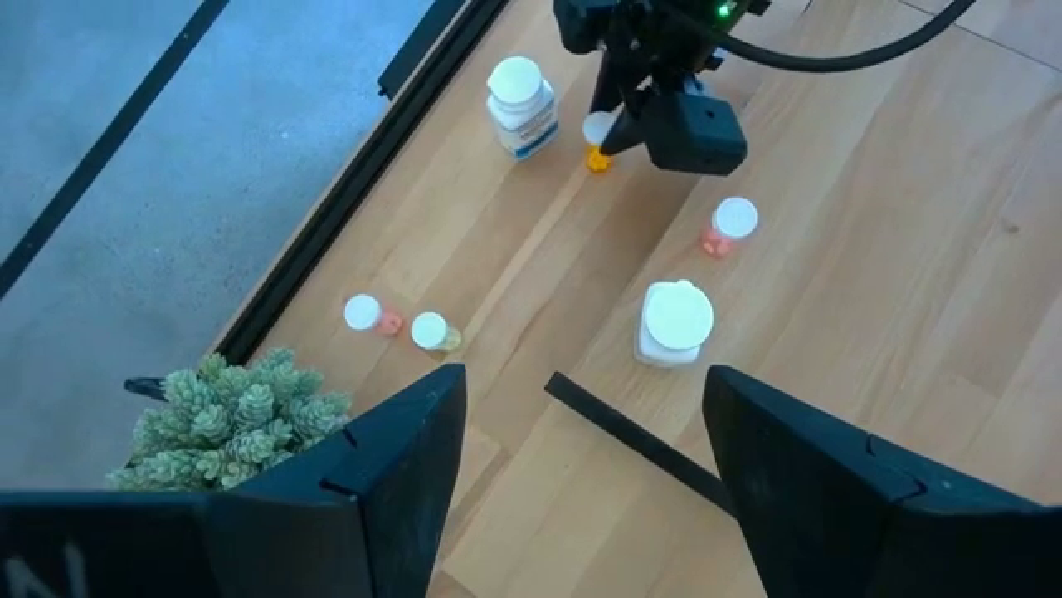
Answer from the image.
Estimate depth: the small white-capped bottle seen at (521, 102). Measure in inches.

about 15.9 inches

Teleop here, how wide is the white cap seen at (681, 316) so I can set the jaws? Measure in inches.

about 1.5 inches

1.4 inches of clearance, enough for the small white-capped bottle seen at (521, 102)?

nope

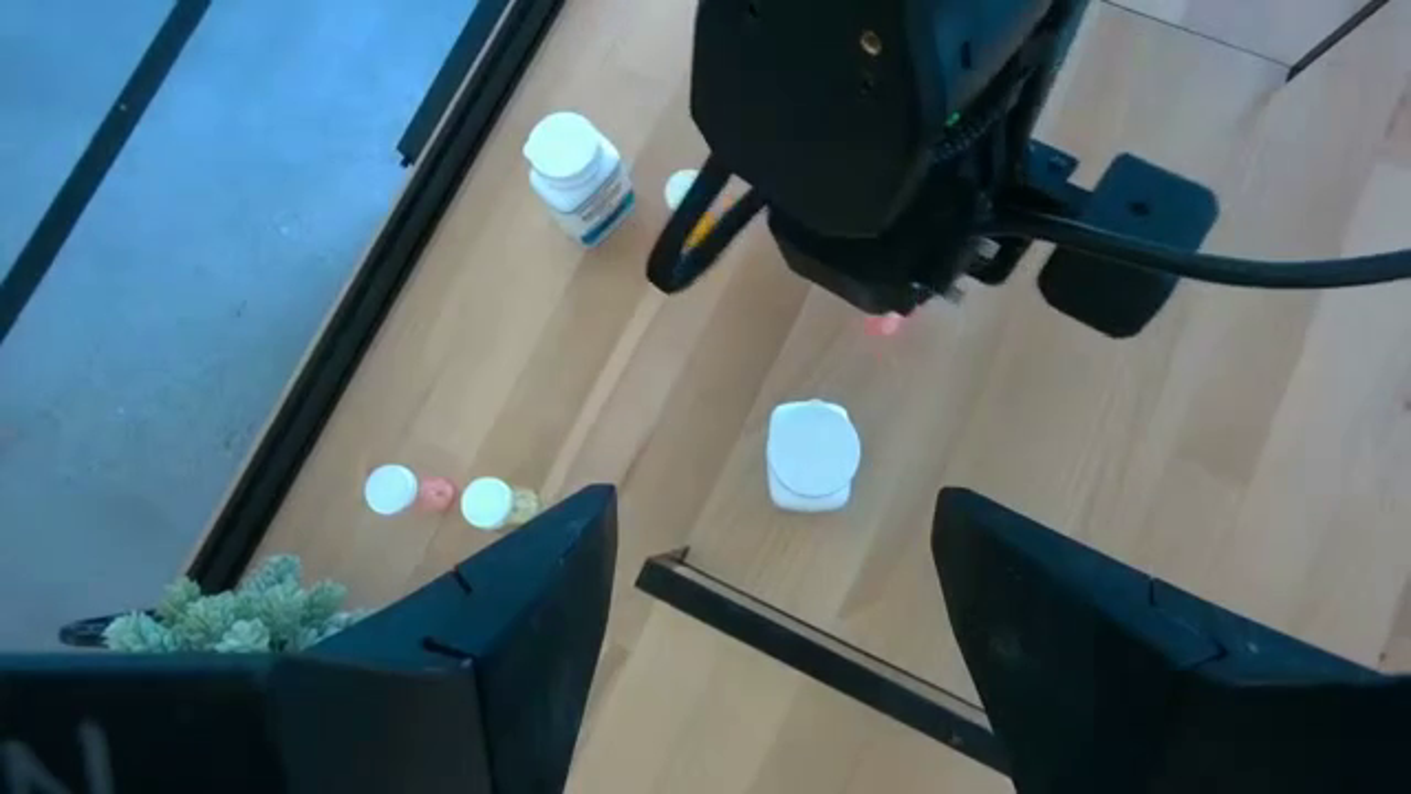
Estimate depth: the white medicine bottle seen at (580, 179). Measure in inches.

about 15.6 inches

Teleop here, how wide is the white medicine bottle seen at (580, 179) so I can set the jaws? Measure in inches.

about 2.0 inches

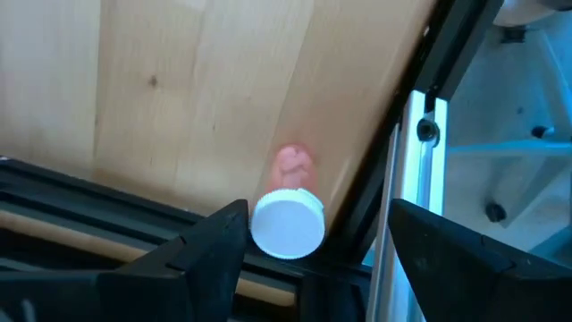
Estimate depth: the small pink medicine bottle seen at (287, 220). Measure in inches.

about 4.0 inches

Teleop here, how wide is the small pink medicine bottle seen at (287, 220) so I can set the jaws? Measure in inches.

about 0.9 inches

